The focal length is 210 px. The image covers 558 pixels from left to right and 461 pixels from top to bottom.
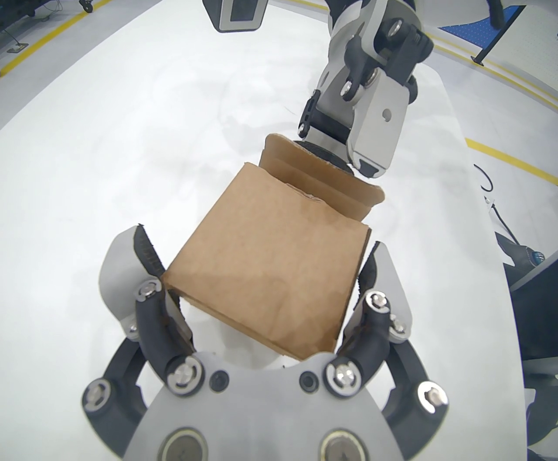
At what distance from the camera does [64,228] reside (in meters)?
0.166

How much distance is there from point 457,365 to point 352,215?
0.604ft

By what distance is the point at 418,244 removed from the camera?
225mm

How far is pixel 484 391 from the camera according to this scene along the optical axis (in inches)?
6.63

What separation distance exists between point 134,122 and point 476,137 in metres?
2.117

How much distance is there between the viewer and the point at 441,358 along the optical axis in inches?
6.93

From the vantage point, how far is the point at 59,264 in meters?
0.154

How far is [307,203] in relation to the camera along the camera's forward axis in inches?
4.86

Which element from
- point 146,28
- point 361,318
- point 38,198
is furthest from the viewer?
point 146,28

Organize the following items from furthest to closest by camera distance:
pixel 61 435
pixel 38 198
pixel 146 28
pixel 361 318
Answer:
1. pixel 146 28
2. pixel 38 198
3. pixel 61 435
4. pixel 361 318

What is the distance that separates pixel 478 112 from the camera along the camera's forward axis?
1.563 metres

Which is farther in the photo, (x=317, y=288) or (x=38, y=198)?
(x=38, y=198)

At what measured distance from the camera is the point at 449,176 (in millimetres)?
287

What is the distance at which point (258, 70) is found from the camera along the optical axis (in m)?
0.306

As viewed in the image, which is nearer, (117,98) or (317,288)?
(317,288)

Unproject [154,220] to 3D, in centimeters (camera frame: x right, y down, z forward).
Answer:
(-9.9, -1.2, 18.3)

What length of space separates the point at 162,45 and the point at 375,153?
0.380m

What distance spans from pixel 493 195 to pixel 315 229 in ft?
5.662

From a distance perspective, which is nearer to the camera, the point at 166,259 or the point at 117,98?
the point at 166,259

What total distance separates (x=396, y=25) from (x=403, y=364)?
0.503 ft

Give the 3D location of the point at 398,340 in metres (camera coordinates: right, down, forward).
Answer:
(0.049, 0.040, 0.076)

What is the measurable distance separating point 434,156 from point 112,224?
0.417 metres

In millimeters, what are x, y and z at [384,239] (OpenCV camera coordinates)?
(125, 5, 219)
